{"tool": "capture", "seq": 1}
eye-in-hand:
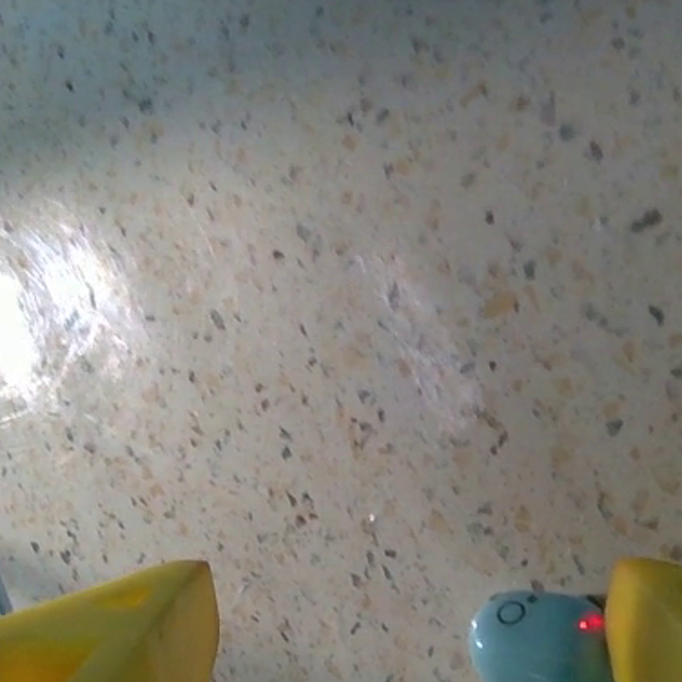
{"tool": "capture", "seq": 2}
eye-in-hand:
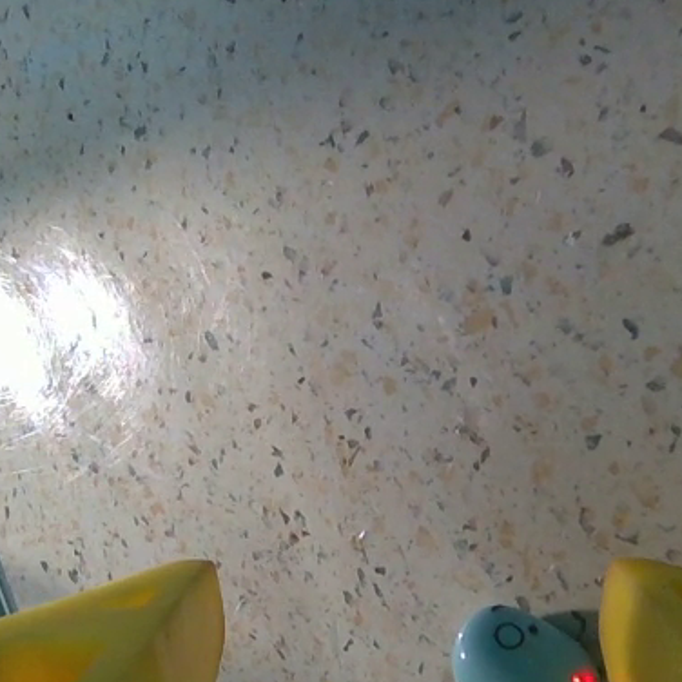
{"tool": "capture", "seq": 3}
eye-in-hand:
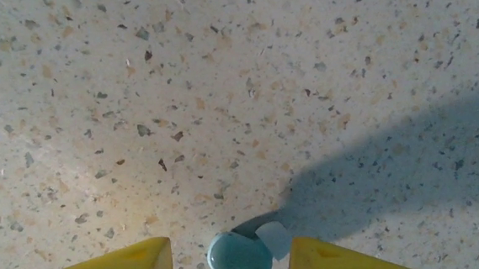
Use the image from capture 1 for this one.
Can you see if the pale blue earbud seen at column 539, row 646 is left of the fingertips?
no

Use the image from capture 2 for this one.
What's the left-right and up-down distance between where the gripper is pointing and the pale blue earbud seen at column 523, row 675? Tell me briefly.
You'd go 1.6 cm right and 1.5 cm down.

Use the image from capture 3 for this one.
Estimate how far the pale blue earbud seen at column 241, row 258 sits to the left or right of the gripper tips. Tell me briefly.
That's 0.3 cm right.

